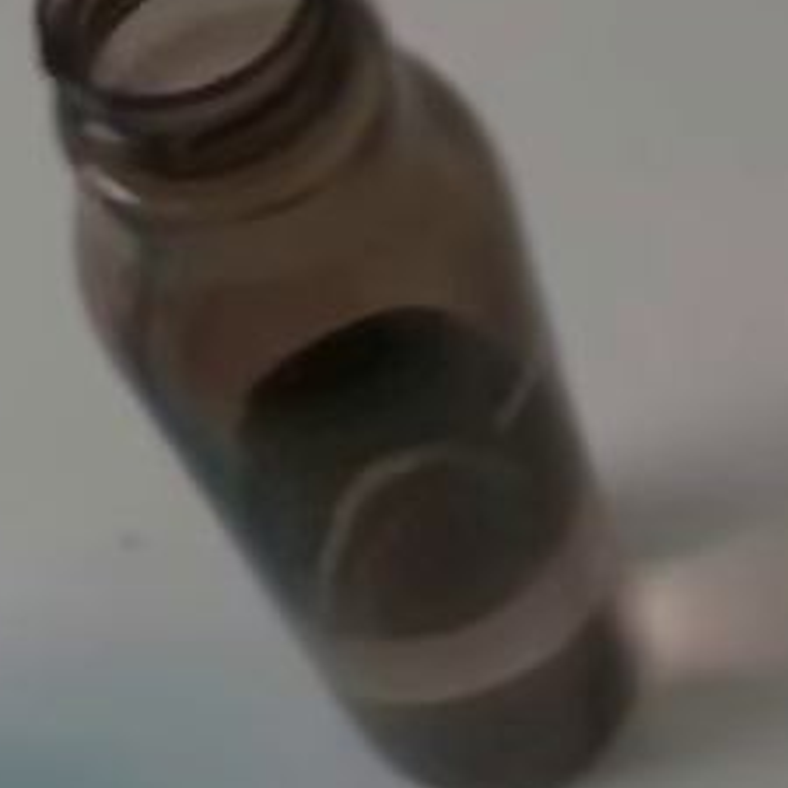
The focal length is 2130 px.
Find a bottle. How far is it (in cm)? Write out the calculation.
Location: (302, 274)
Endpoints: (178, 449), (518, 226)
Span in the image = sqrt((518 - 178)^2 + (449 - 226)^2) = 407 px
Actual span: about 6.0 cm
Distance from the camera = focal length * actual span / span in the image = 2130 * 6.0 / 407 = 31.4 cm
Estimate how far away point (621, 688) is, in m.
0.41
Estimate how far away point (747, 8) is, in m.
0.51
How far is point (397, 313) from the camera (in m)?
0.29
